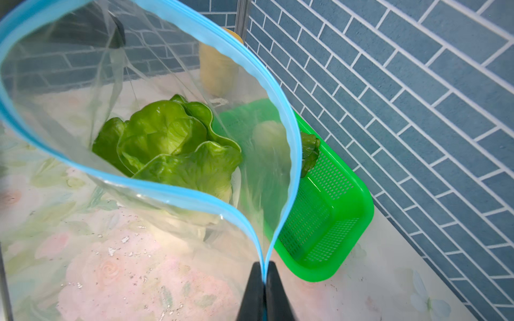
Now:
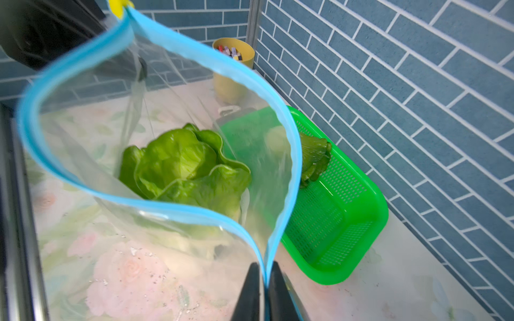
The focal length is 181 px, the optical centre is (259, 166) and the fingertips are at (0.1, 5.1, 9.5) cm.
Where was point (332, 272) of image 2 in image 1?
[318, 269]
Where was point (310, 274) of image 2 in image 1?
[297, 271]
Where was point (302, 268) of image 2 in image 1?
[289, 265]
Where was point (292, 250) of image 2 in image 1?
[279, 247]
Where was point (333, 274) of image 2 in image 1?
[320, 271]
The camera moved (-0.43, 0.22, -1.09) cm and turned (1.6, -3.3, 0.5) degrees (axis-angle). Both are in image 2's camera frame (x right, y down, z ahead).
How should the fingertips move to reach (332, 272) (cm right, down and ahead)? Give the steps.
In image 1: (318, 269)
Lens distortion: small
With the camera's turn undone = (318, 269) rotated by (-1.6, 3.3, -0.5) degrees = (332, 278)
Parallax in y = 278 - 272 = 6 px, too small to triangulate
Depth ~ 30.5 cm
Right of the camera ~ 12.3 cm
Down from the camera ~ 16.8 cm
From the fingertips = (right, down, depth) - fingertips = (12.3, 16.8, 30.5) - (0.1, 5.1, 9.5) = (12.2, 11.7, 21.0) cm
Would the fingertips close on that exact spot? no
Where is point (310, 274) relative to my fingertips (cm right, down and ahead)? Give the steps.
In image 1: (297, 271)
Lens distortion: small
With the camera's turn undone = (297, 271) rotated by (-1.6, 3.3, -0.5) degrees = (310, 279)
Parallax in y = 279 - 274 = 5 px, too small to triangulate
Depth ~ 30.4 cm
Right of the camera ~ 8.7 cm
Down from the camera ~ 16.9 cm
From the fingertips = (right, down, depth) - fingertips = (8.7, 16.9, 30.4) - (0.1, 5.1, 9.5) = (8.6, 11.8, 20.9) cm
Would the fingertips close on that exact spot? no
